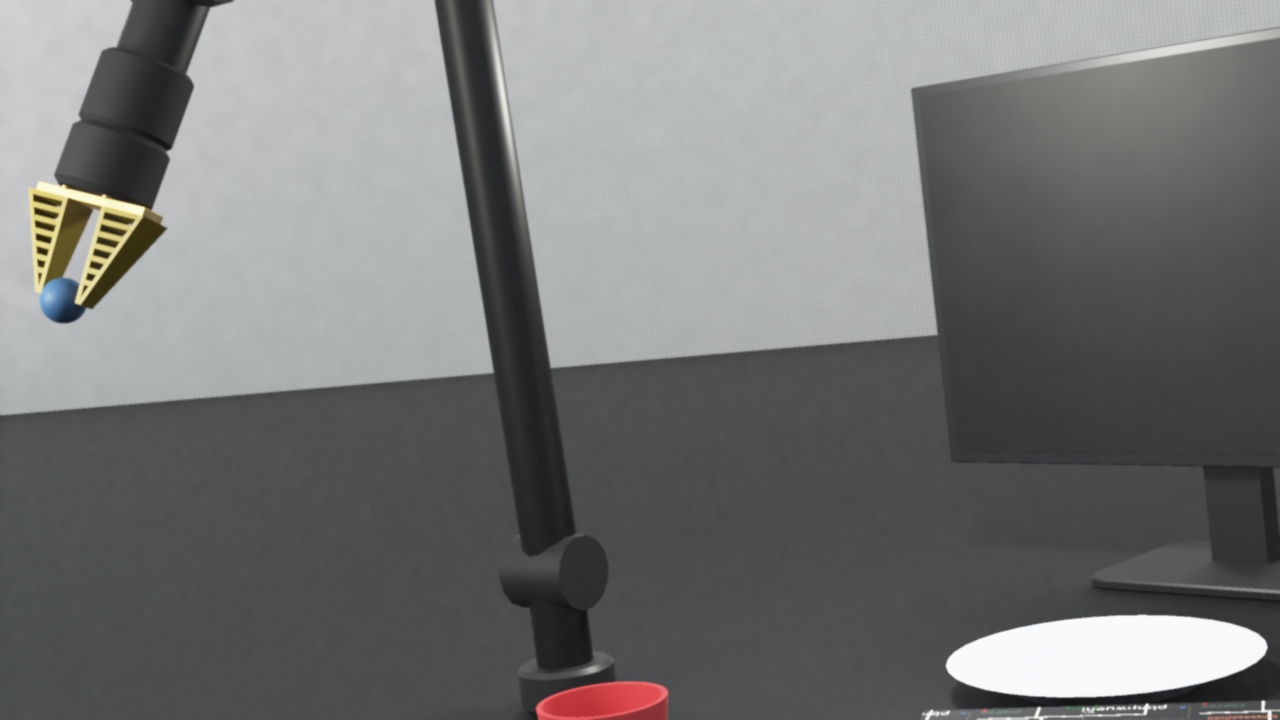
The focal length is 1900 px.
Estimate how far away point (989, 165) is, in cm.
183.6
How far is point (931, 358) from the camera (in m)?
4.12
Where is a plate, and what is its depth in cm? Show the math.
Location: (1106, 659)
Endpoints: (946, 665), (1261, 656)
Size in the image = √((1261 - 946)² + (665 - 656)²) = 315 px
Physical size ≈ 22.6 cm
Depth = focal length × physical size / size in the image = 1900 × 22.6 / 315 = 136.3 cm
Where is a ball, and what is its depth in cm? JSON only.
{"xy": [61, 301], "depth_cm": 117.8}
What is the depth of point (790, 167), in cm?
482.5
